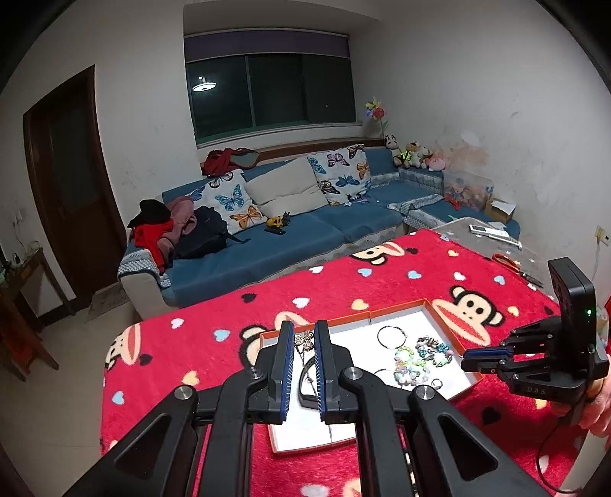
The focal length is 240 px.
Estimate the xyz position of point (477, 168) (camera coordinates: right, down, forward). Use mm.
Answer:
(1517, -868, 1539)

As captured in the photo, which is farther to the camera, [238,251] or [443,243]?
[238,251]

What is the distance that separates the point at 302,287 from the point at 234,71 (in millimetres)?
2657

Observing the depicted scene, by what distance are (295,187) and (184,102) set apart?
1190 millimetres

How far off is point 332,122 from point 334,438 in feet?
10.253

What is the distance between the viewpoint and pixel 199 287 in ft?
3.681

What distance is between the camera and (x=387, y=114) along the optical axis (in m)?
2.181

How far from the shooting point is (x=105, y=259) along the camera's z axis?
5.260 ft

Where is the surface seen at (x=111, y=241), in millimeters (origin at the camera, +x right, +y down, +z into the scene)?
(-1758, -221, 1572)

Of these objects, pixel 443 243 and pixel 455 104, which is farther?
pixel 455 104

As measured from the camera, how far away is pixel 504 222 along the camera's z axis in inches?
52.08

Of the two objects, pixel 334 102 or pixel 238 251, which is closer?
pixel 238 251

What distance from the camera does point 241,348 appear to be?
14.70 inches

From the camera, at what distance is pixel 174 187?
63.78 inches

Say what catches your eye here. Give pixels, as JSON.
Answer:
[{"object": "small gold sparkly ornament", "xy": [307, 343]}]

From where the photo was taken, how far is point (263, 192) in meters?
1.705

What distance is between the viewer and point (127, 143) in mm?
1247

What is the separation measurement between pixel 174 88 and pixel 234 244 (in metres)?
1.399
